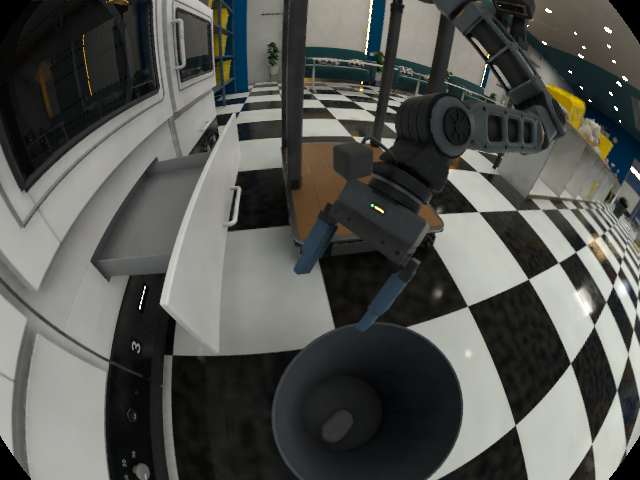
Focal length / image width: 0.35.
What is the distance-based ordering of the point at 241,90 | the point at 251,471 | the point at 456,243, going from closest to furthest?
the point at 251,471
the point at 456,243
the point at 241,90

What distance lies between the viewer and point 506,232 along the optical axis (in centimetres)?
100.1

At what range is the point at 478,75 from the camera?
4340 millimetres

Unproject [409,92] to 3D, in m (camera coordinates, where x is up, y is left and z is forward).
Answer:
(3.858, -2.341, 4.721)

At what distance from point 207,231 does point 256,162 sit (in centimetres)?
107.3

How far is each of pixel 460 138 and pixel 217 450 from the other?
0.762 m

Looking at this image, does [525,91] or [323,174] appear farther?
[323,174]

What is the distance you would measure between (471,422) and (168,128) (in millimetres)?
1349

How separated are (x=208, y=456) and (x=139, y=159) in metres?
0.792

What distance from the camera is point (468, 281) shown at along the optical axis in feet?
2.499

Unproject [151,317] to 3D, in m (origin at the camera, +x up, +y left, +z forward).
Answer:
(-0.199, 0.433, 0.445)

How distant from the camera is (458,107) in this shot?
16.2 cm

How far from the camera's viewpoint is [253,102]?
2526 millimetres

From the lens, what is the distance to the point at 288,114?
0.632 m

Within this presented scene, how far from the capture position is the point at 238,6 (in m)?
2.034

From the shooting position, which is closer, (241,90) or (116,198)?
(116,198)

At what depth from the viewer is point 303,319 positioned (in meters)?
0.643

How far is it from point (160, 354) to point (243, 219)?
62.6 centimetres

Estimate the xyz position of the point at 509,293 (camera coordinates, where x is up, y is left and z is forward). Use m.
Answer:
(-0.232, -0.820, 0.718)

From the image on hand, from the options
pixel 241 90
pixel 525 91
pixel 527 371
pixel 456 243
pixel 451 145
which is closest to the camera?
pixel 451 145

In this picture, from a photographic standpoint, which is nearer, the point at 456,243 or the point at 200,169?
the point at 200,169

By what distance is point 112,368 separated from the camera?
24.8cm

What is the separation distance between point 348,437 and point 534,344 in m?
0.805
